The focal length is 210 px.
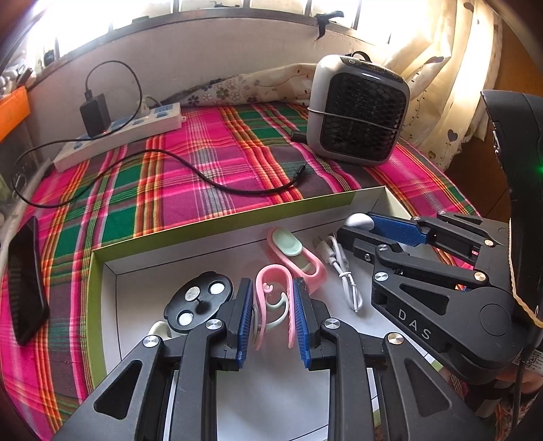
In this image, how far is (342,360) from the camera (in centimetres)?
5.6

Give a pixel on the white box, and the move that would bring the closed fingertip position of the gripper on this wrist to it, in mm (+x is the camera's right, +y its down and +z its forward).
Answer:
[217, 225], offset (-35, -38, 2)

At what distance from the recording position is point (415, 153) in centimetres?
32.6

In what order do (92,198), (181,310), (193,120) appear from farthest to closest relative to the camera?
(193,120), (92,198), (181,310)

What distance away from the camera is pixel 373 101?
17.7 cm

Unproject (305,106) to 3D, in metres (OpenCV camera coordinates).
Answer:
(0.073, -0.261, 0.380)

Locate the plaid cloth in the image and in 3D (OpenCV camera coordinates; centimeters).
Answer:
(189, 169), at (-9.0, -6.7, 21.2)

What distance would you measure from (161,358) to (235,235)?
3.86 inches

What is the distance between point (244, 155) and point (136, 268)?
173 millimetres

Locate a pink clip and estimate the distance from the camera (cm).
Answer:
(261, 296), 11.4 cm

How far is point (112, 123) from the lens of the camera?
0.859 feet

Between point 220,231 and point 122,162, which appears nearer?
point 220,231

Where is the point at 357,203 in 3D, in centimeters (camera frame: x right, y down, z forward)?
(7.5, -2.4, 17.0)

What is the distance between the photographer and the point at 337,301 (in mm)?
136

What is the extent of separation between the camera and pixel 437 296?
0.070m

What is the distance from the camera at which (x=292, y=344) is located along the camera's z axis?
111 mm

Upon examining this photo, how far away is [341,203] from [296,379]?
0.439 ft

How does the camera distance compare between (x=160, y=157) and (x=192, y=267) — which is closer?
(x=192, y=267)

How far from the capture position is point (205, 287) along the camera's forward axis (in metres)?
0.116

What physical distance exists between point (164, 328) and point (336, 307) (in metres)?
0.111
